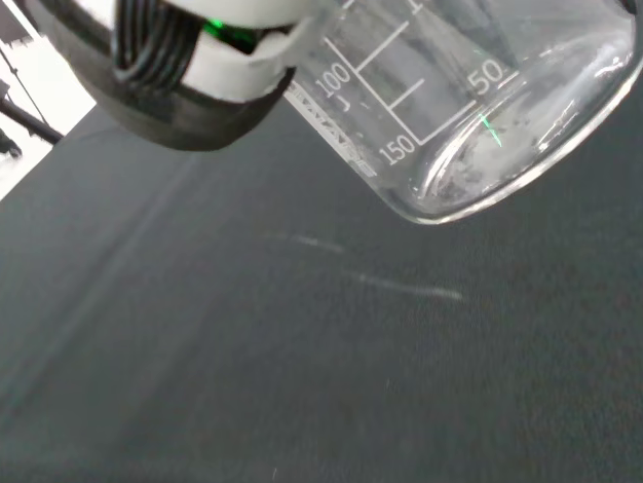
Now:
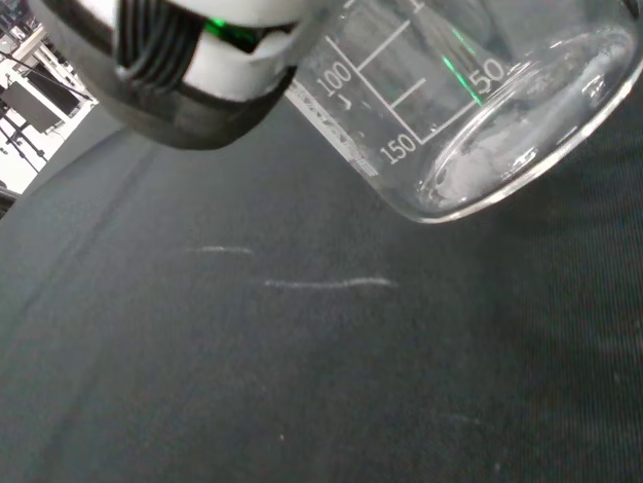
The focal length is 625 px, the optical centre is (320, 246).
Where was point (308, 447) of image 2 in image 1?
[408, 390]
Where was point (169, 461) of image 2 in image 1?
[294, 385]
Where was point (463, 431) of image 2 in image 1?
[516, 394]
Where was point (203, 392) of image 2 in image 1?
[316, 344]
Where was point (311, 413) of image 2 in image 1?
[408, 370]
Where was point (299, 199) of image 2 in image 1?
[383, 219]
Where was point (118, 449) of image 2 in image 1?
[245, 372]
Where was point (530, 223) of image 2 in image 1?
[565, 278]
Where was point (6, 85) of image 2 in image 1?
out of view
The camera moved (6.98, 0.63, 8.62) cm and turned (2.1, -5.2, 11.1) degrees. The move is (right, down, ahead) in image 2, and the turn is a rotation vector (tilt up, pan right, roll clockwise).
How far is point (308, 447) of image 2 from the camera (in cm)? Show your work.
Same point in image 1: (408, 390)
Lens distortion: small
With the camera's turn undone = (408, 390) rotated by (-2.1, 5.2, -11.1) degrees = (497, 391)
Parallax in x = 497 − 308 = 189 px
Pixels from centre = 497 − 320 = 177 px
Depth = (focal length × move right − pixels from centre × move ahead) / parallax = (625 × 6.98 − 177 × 8.62) / 189 = (4362.5 − 1525.74) / 189 = 2836.76 / 189 = 15.0 cm
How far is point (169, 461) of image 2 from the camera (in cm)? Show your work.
Same point in image 1: (294, 385)
Lens distortion: small
With the camera's turn undone = (294, 385) rotated by (-2.1, 5.2, -11.1) degrees = (380, 406)
Parallax in x = 380 − 169 = 211 px
Pixels from centre = 380 − 320 = 60 px
Depth = (focal length × move right − pixels from centre × move ahead) / parallax = (625 × 6.98 − 60 × 8.62) / 211 = (4362.5 − 517.2) / 211 = 3845.3 / 211 = 18.2 cm
